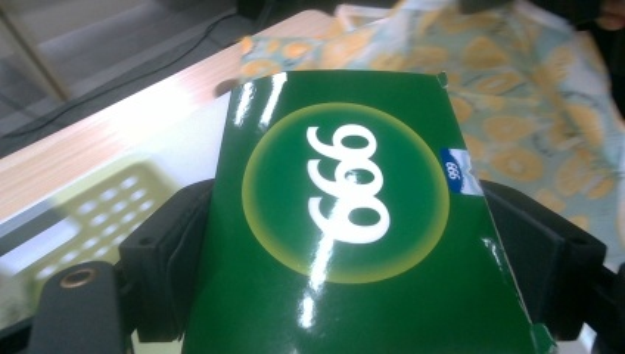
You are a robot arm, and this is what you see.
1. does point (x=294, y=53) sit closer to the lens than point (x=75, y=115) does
yes
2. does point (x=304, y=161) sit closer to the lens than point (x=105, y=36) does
yes
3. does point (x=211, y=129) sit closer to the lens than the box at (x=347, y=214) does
no
